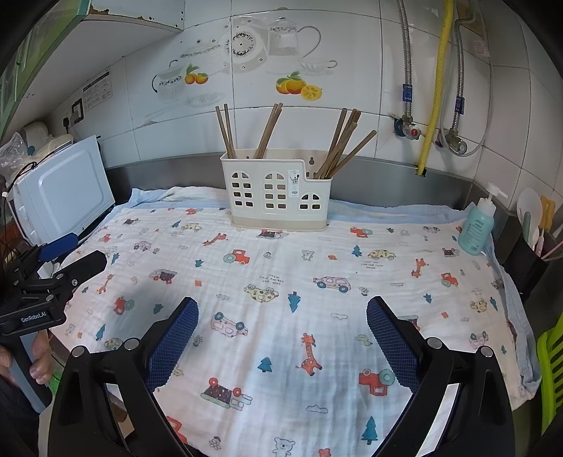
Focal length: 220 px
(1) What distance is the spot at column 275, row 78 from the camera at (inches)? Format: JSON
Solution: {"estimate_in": 14.8}
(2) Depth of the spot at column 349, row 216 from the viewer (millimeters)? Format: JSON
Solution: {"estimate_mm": 454}
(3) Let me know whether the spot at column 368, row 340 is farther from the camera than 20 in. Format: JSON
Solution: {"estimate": false}
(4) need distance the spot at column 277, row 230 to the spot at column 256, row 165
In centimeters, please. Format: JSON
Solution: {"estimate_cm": 13.4}
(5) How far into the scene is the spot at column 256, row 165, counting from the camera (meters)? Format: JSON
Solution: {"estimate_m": 0.341}
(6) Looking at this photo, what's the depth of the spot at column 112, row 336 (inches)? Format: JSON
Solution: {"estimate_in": 8.7}
